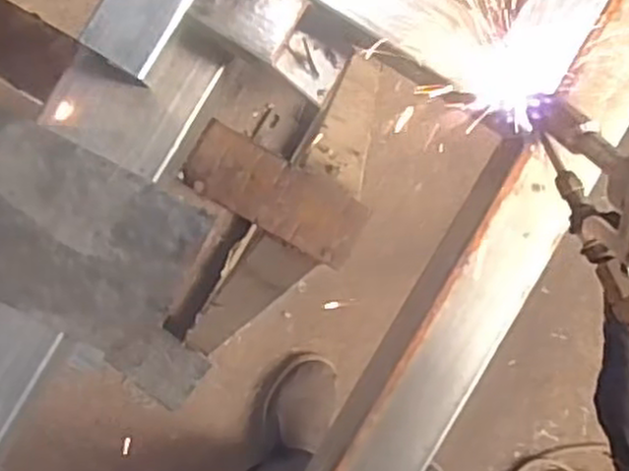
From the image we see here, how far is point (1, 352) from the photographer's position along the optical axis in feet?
1.371

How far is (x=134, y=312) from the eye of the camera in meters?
0.427

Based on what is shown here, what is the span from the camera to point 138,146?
1.381 ft

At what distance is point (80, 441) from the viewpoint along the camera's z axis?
1.172m

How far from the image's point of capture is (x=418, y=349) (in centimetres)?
40.7

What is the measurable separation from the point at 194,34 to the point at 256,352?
0.850m

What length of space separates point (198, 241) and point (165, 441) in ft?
2.906

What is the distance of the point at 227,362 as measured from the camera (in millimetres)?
1223

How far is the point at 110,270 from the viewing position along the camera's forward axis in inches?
16.65

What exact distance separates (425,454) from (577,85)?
21.5 cm

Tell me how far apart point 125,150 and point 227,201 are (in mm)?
102

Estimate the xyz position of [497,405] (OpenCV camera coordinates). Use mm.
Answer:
(296, 276, 1256)

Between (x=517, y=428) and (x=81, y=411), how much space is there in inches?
27.75

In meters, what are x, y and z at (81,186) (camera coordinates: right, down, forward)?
(-0.134, -0.028, 0.418)

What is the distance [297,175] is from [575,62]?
0.192m

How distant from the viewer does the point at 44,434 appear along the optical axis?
1.144m

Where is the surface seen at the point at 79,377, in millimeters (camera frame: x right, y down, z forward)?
(-364, 217, 1145)

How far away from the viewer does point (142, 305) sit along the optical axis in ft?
1.403
